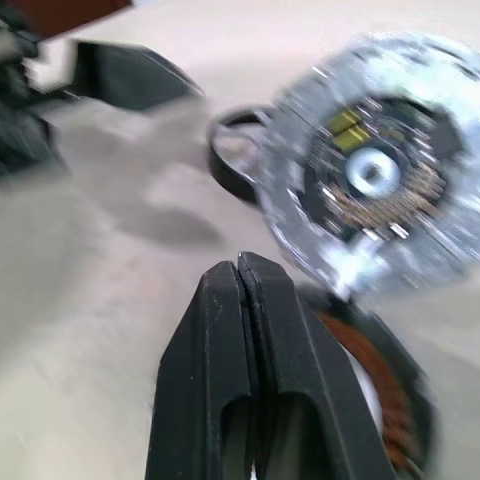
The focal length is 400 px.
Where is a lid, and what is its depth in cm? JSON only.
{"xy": [387, 170], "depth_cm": 13.1}
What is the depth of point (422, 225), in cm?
12.3
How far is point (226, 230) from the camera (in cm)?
23.2
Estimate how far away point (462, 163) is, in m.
0.117
